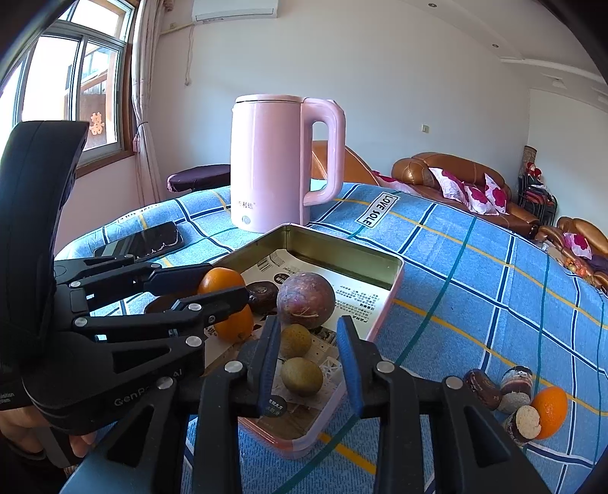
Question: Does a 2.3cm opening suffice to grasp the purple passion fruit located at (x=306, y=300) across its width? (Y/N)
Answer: N

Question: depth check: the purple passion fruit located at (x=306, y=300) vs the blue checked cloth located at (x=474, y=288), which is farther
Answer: the blue checked cloth

